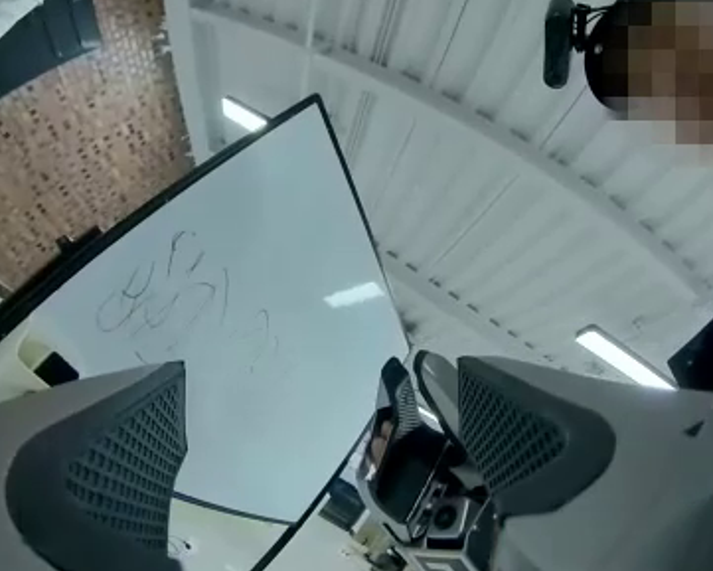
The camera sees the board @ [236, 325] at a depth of 0.615 metres.
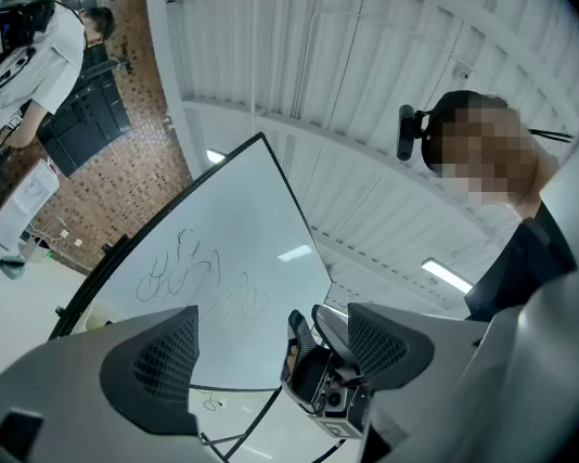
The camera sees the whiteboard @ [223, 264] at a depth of 0.496 metres.
